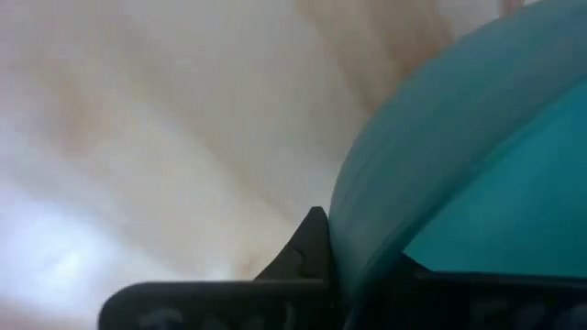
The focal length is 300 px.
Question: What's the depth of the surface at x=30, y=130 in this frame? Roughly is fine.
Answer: Around 4 in.

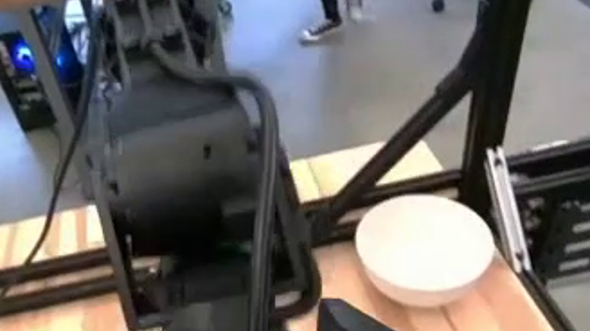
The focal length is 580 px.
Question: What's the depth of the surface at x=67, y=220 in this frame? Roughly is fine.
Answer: Around 34 in.

